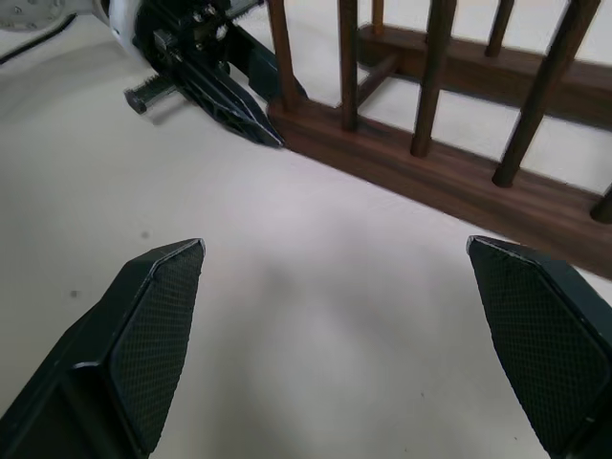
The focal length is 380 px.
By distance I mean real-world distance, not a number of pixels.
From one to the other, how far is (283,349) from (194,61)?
0.165m

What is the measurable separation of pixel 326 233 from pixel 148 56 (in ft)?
0.502

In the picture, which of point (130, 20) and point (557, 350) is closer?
point (557, 350)

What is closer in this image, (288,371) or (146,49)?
(288,371)

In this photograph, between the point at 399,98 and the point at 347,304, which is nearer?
the point at 347,304

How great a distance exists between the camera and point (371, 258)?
0.158 m

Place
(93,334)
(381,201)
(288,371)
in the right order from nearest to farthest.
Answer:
(93,334) < (288,371) < (381,201)

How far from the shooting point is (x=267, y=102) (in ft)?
0.781

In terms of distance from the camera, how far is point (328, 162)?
0.202 metres

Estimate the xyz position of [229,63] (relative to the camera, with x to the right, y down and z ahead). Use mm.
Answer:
(-47, -108, 246)

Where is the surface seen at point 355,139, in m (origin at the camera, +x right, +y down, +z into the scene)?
(0.027, -0.045, 0.188)

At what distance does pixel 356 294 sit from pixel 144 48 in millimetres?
185

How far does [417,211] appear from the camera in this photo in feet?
0.572

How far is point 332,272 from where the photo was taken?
0.156 meters

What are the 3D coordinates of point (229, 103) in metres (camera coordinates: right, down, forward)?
(-0.039, -0.069, 0.207)

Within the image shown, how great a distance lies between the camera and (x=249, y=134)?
8.47 inches

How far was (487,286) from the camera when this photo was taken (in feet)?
0.301

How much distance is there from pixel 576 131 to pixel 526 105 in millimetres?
87

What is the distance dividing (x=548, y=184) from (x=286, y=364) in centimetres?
13.2

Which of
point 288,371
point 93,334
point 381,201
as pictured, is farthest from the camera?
point 381,201

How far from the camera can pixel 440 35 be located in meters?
0.136

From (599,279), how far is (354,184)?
10.9 cm

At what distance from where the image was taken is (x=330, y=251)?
16.3cm
